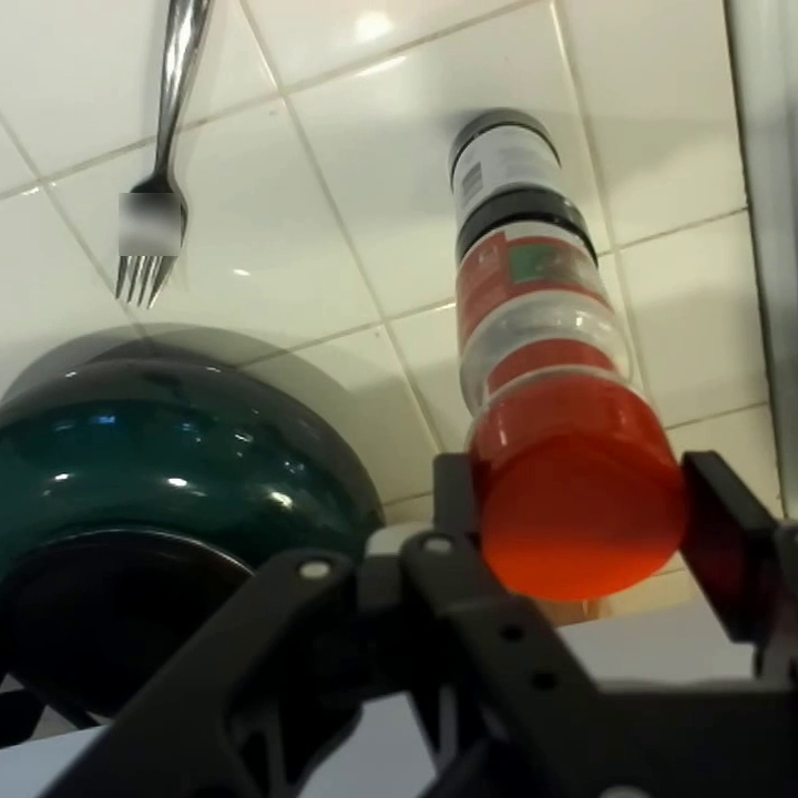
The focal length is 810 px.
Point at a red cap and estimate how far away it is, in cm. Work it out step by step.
Location: (579, 489)
Endpoints: (566, 372), (593, 598)
Apparent size = √((593 - 566)² + (598 - 372)²) = 228 px
Physical size ≈ 4.6 cm
Depth = focal length · physical size / apparent size = 810 · 4.6 / 228 = 16.3 cm
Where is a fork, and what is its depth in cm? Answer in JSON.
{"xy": [169, 122], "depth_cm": 31.6}
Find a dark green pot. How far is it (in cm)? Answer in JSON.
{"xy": [153, 443], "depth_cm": 34.1}
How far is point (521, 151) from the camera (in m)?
0.288
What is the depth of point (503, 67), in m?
0.317
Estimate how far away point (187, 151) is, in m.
0.334
